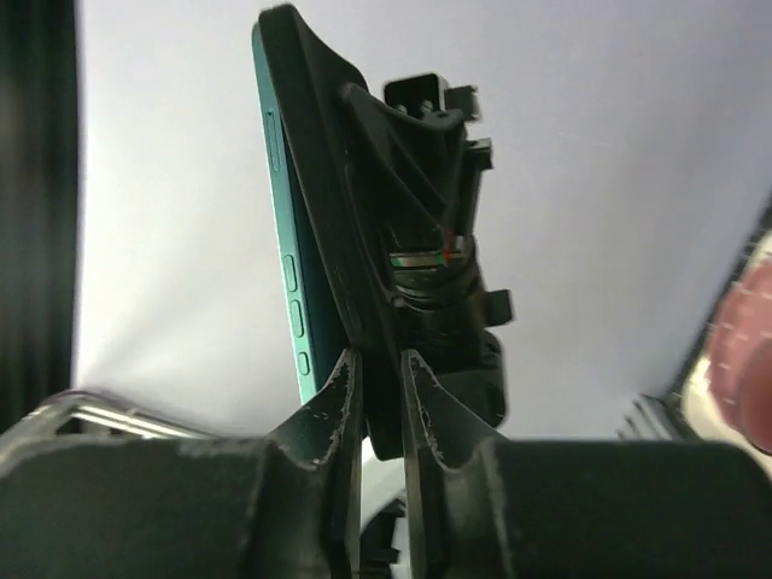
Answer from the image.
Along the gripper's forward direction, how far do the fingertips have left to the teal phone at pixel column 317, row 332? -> 1.3 centimetres
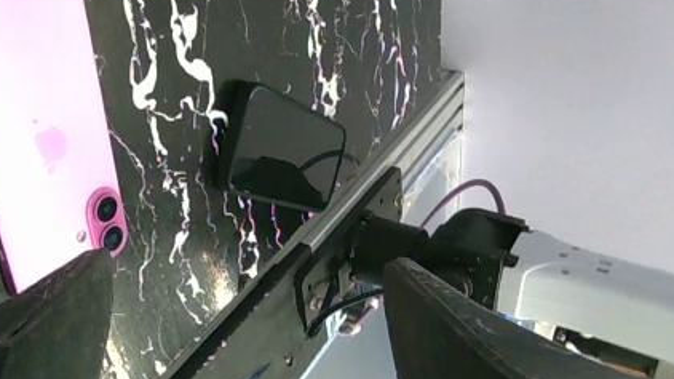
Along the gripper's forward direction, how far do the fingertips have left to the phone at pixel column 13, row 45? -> 13.1 centimetres
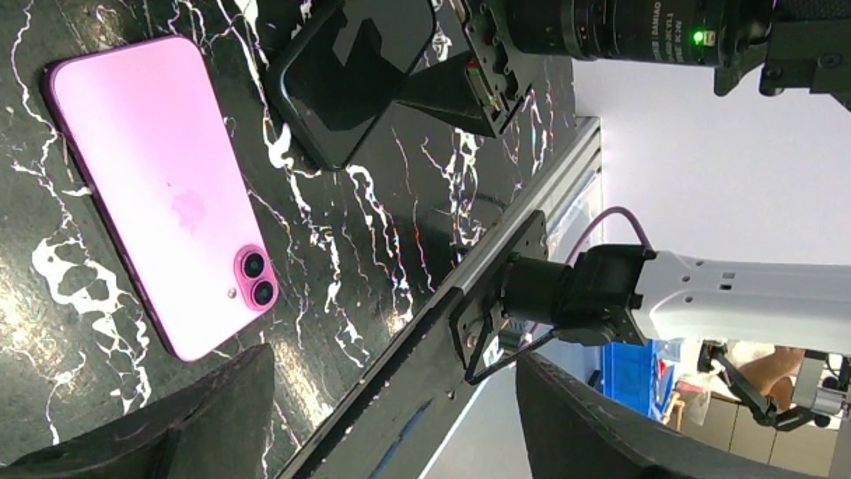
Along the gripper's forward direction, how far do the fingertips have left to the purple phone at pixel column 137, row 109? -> 12.8 centimetres
